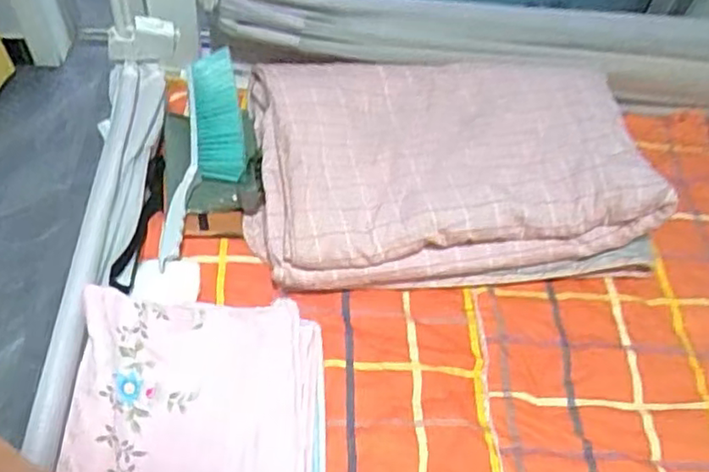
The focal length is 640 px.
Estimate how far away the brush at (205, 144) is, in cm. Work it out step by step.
Edges: (210, 52), (176, 259)
Actual size across the view ≈ 28.5 cm
Size in pixels = √((210 - 176)² + (259 - 52)²) = 210 px
Depth = focal length · actual size / size in pixels = 640 · 28.5 / 210 = 86.9 cm
